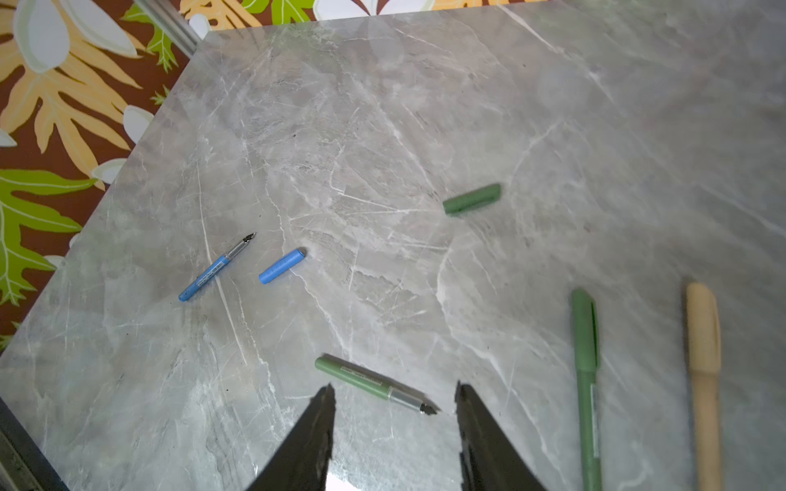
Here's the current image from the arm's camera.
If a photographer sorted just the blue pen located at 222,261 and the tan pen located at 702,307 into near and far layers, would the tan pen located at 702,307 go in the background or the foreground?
the foreground
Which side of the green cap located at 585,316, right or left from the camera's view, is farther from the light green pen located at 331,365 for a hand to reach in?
right
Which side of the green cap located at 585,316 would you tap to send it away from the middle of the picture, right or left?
left
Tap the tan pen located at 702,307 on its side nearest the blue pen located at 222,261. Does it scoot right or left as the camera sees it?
right
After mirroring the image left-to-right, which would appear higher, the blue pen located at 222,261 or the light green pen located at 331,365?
the blue pen
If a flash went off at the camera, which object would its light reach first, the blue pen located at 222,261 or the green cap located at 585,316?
the green cap
